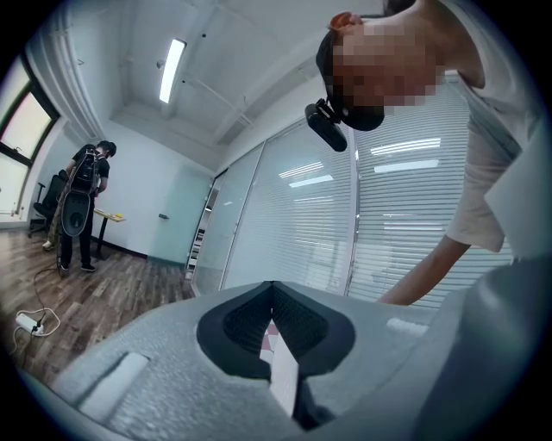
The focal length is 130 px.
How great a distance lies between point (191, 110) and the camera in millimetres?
2187

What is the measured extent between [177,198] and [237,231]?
227.9cm

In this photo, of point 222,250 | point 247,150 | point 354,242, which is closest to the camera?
point 354,242

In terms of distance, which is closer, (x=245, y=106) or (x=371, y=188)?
(x=371, y=188)

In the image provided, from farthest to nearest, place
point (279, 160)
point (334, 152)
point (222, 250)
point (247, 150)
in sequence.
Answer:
point (247, 150) → point (222, 250) → point (279, 160) → point (334, 152)

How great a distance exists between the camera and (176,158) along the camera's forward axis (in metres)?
2.462

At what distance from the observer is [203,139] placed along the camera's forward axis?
113.34 inches

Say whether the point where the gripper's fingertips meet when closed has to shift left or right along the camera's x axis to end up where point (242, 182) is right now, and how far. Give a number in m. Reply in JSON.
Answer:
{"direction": "left", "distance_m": 0.436}

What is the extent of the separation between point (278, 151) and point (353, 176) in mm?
940

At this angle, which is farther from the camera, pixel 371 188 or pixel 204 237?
pixel 204 237

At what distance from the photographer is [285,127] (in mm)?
1335

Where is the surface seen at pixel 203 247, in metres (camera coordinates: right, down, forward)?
(-1.238, 0.491, 2.058)

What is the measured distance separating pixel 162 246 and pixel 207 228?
4.639ft

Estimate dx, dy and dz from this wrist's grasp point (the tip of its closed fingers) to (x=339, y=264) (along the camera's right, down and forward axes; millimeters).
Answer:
(307, 170, 469)

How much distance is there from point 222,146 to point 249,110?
1459mm

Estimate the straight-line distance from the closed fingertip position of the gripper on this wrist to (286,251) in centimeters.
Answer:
75.2

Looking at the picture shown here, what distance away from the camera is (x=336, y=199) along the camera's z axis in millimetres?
700

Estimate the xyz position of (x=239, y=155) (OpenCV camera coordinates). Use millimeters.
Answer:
(-646, -1168, 2189)

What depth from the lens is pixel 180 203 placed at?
8.623 ft

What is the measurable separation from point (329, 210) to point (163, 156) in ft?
11.515

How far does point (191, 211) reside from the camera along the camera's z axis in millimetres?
2811

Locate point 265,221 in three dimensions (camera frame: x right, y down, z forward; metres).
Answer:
(-0.081, 0.021, 1.091)

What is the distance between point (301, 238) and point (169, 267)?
10.324 ft

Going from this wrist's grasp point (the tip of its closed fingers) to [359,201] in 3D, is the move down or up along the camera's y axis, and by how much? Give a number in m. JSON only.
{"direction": "up", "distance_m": 0.149}

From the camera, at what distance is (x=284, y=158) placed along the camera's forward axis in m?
1.200

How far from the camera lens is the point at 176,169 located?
8.154 feet

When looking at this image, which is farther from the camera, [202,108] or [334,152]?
[202,108]
